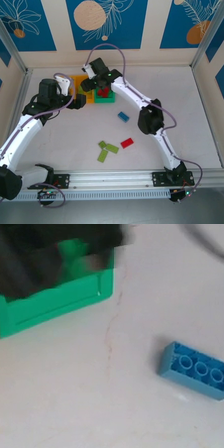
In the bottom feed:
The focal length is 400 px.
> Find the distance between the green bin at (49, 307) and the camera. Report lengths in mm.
343 mm
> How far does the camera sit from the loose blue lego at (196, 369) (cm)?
40 cm
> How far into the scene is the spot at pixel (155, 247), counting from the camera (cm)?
47 cm
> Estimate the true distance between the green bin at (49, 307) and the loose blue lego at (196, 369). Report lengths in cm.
15 cm
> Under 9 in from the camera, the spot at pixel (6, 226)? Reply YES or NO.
YES
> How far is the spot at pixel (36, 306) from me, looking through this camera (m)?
0.33 m
